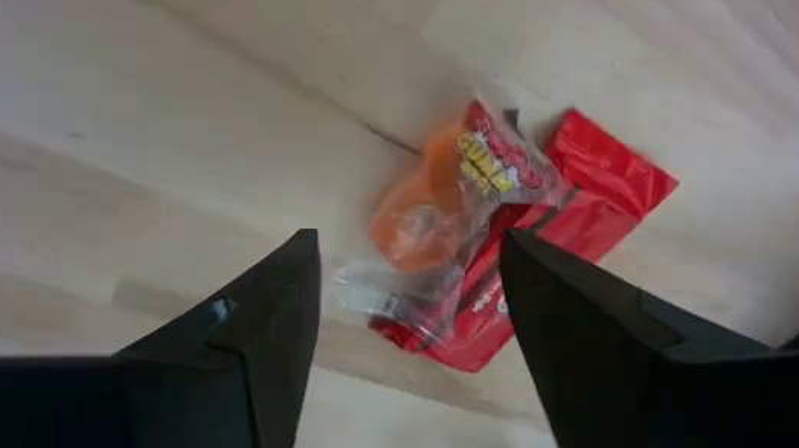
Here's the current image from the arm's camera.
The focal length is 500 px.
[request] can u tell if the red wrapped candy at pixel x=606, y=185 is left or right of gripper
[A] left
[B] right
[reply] [B]
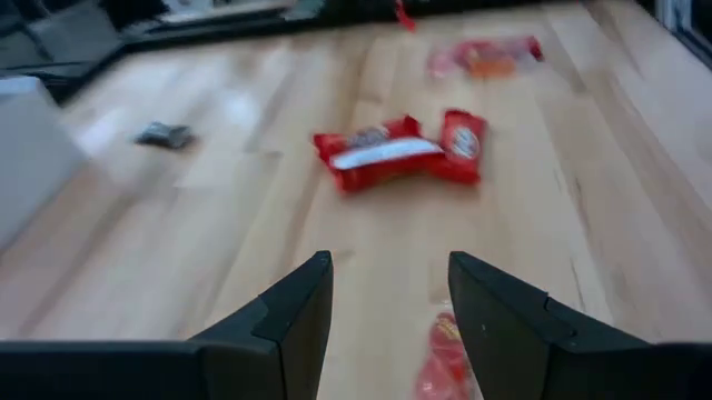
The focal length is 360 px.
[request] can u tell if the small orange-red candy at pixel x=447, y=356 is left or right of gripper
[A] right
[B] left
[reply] [A]
